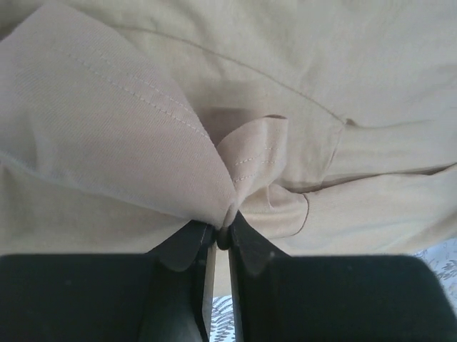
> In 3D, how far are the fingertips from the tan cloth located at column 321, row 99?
roughly 10.5 cm
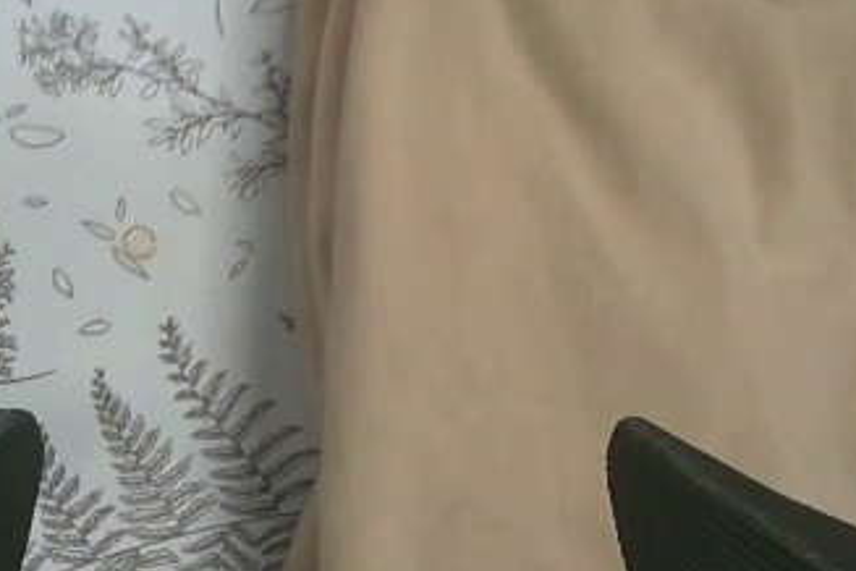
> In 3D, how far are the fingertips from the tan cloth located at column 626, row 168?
roughly 13.2 cm
